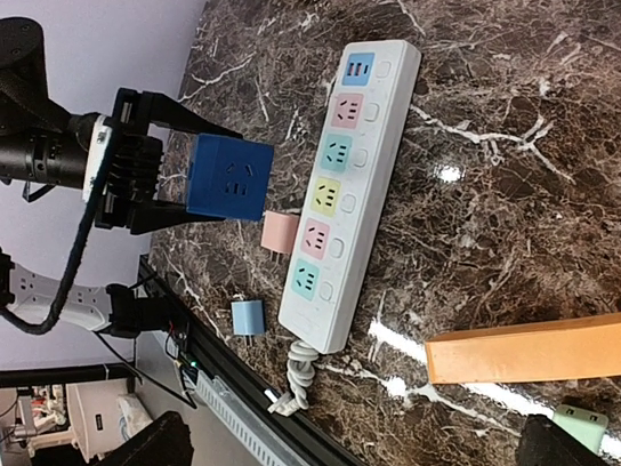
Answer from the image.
<question>Suppose the dark blue plug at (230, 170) stays put and the power strip gets nudged toward it. Seen from the camera, does the power strip slide right or left?</question>
<answer>left</answer>
<question>Which sideways error, left or right from the camera's view, does the dark blue plug have when the gripper is the reference?</question>
<answer>left</answer>
